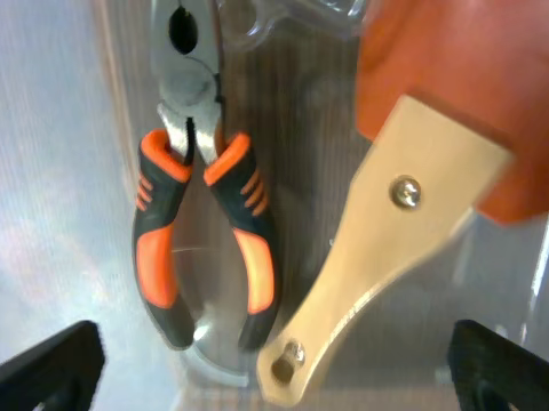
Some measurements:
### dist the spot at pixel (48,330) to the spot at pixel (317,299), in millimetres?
135 millimetres

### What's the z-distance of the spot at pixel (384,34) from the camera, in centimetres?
10.9 centimetres

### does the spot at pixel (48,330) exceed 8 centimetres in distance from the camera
Yes

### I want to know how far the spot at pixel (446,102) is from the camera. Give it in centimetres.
10.1 centimetres

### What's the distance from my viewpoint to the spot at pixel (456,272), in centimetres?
15.6 centimetres

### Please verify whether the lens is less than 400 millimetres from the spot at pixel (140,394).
Yes

